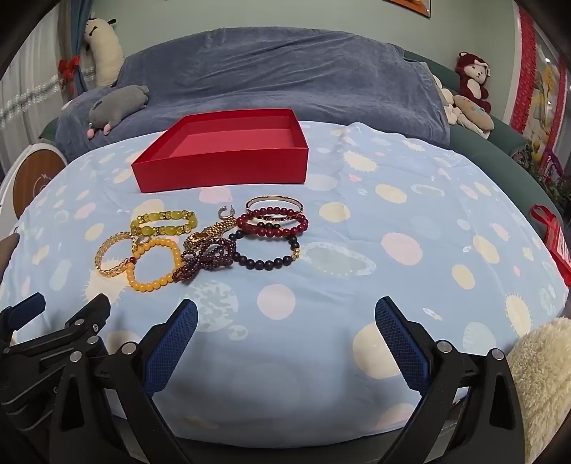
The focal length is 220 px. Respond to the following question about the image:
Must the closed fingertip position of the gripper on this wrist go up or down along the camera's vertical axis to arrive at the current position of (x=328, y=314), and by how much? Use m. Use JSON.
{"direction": "down", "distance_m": 0.020}

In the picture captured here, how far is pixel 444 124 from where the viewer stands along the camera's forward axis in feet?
2.981

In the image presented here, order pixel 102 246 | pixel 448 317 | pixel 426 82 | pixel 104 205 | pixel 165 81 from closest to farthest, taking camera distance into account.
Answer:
pixel 448 317
pixel 102 246
pixel 104 205
pixel 426 82
pixel 165 81

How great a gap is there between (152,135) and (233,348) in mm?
590

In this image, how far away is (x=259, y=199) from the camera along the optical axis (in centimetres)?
25.5

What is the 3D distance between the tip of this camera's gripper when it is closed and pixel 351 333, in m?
0.059

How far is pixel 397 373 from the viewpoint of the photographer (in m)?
0.122

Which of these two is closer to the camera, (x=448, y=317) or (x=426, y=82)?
(x=448, y=317)

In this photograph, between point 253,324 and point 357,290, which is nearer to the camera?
point 253,324

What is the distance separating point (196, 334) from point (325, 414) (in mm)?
106

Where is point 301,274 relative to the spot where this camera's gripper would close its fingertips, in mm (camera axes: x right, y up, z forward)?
(11, 8, 55)

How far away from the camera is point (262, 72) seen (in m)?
1.002

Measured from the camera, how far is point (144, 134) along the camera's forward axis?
2.610 ft

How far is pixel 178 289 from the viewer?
16.9 centimetres

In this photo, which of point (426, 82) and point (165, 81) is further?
point (165, 81)

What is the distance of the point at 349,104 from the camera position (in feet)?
2.956

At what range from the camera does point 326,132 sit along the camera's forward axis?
444 mm

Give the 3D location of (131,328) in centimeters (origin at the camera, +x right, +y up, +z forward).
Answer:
(-12.7, -7.2, 13.7)

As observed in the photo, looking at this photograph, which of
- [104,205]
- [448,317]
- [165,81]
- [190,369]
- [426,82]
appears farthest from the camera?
[165,81]

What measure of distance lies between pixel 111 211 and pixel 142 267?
0.140 metres

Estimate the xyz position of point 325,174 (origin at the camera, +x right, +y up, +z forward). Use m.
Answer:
(0.055, 0.094, 0.304)

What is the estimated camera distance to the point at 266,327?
0.151 metres

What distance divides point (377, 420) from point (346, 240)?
165mm

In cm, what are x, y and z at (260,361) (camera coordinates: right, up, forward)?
(-1.8, -8.2, 13.2)

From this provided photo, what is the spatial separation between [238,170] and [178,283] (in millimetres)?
156

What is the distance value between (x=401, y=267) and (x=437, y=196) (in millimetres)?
186

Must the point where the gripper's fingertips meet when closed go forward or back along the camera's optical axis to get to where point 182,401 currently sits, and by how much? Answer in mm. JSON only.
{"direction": "back", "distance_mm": 23}
